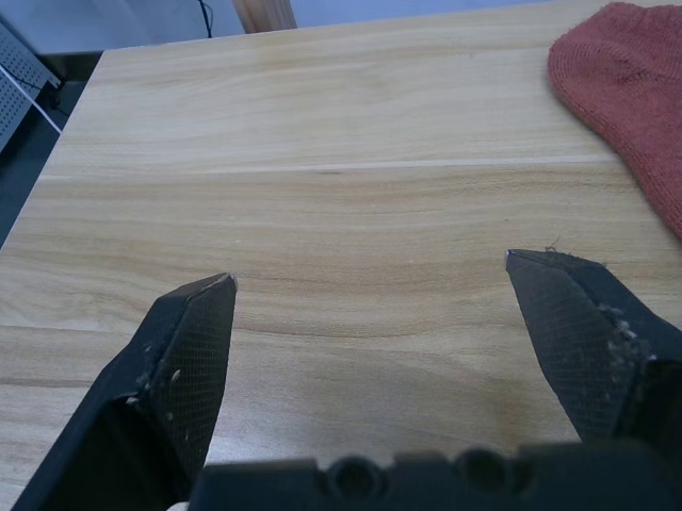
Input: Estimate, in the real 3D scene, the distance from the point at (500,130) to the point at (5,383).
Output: 0.244 m
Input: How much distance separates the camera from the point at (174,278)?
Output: 0.187 m
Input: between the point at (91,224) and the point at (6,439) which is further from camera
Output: The point at (91,224)
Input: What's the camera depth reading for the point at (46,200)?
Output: 0.227 m
